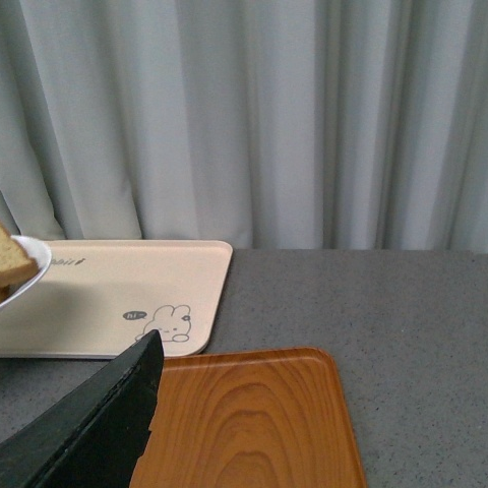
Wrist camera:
[INFO] hand-frame displacement to the orange tray at (259, 417): 1.5 in to the left, 11.0 in down, 7.5 in forward
